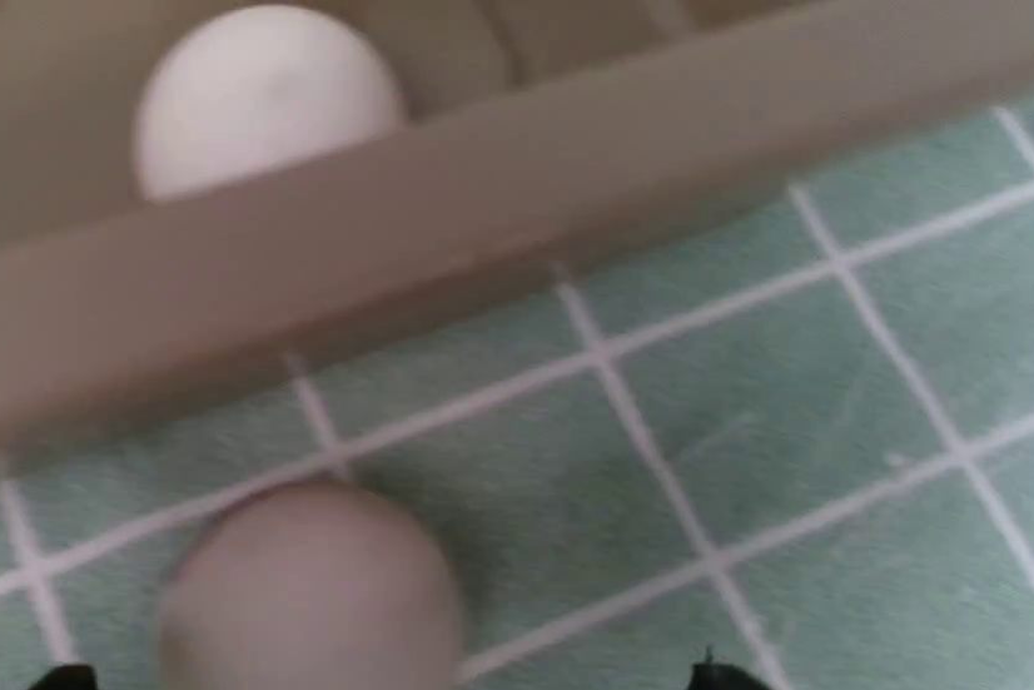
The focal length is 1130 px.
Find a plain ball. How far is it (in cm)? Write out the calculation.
Location: (309, 621)
Edge pixels: (158, 638), (462, 638)
Size in the image = 462 - 158 = 304 px
True size: about 3.7 cm
Depth = focal length * true size / size in the image = 1130 * 3.7 / 304 = 13.8 cm
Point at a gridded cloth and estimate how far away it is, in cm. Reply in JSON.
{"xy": [788, 448], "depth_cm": 18.4}
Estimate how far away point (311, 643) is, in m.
0.130
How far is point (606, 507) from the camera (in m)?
0.177
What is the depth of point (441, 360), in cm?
18.3
